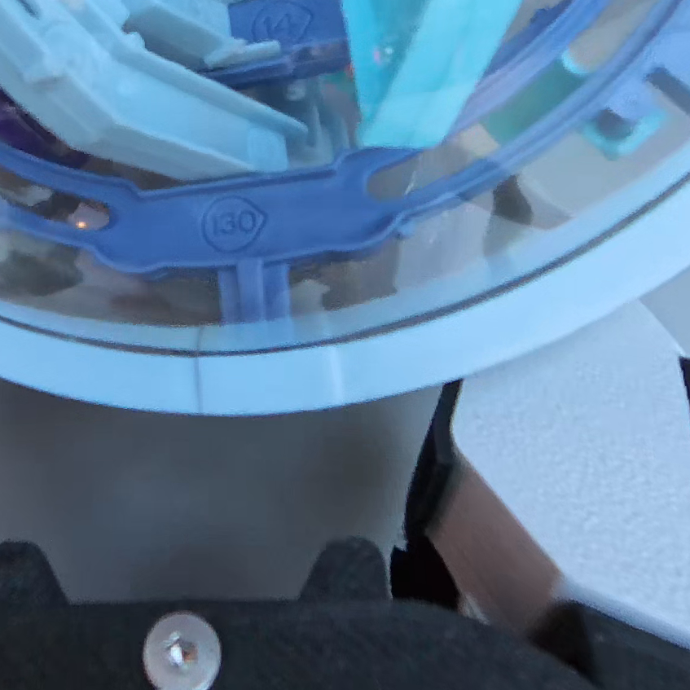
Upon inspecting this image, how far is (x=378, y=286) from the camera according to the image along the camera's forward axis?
0.07 meters

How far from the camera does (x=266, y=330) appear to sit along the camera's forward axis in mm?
71

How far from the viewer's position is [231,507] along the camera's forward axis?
0.15 meters

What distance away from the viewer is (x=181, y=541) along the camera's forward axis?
149 millimetres

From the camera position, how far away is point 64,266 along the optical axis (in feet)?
0.23

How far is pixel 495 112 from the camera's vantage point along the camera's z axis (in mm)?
67

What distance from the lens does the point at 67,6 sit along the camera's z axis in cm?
5.3
